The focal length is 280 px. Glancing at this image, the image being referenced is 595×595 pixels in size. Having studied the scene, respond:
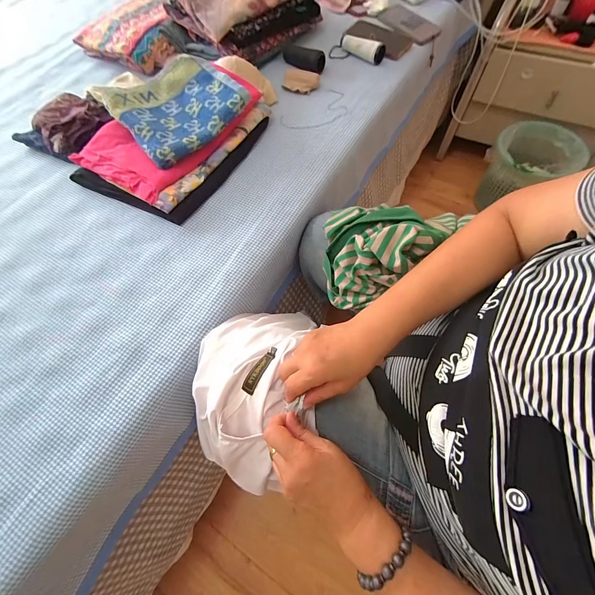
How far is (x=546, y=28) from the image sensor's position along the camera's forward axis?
816 mm

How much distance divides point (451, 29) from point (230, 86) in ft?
2.599

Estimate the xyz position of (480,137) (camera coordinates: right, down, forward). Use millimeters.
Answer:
(696, -609, 1073)

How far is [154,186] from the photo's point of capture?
480mm

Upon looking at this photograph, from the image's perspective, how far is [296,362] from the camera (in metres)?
0.313

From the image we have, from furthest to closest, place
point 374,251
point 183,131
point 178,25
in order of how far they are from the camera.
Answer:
point 178,25, point 183,131, point 374,251

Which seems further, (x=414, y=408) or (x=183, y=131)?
(x=183, y=131)

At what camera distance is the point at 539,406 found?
0.604 ft

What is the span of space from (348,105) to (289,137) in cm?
15.0

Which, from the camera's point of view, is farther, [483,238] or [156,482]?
[156,482]

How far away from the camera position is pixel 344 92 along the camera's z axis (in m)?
0.633

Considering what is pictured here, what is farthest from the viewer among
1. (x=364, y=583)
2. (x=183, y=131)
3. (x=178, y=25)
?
(x=178, y=25)

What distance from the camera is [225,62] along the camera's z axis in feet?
1.899

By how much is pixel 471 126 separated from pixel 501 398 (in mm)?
1188

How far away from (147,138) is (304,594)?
1014 mm

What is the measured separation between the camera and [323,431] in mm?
355

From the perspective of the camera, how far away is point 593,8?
0.811m

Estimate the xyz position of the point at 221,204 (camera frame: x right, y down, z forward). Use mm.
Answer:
(-139, -170, 518)

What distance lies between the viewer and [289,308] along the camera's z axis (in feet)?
2.031

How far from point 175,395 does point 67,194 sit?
1.380ft

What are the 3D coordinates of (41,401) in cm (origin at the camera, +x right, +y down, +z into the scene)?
(-35.3, 14.3, 39.0)

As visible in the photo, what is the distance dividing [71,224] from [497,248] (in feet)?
2.125

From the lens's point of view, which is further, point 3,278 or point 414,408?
point 3,278
